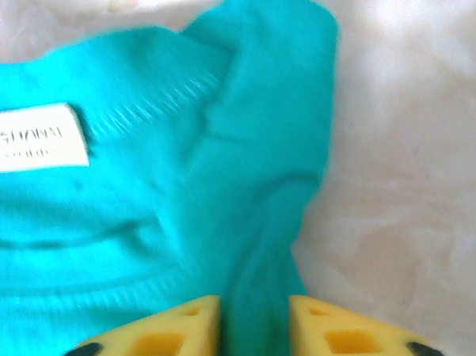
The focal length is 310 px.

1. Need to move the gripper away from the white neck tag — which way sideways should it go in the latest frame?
Right.
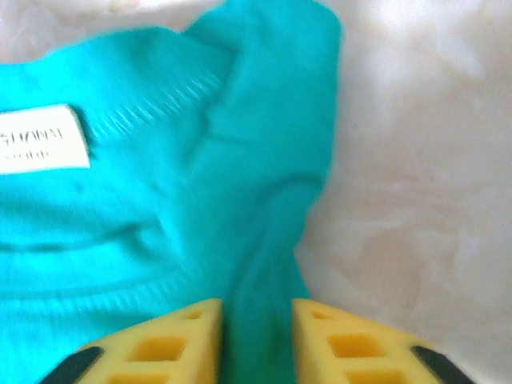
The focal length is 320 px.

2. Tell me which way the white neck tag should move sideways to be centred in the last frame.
Right.
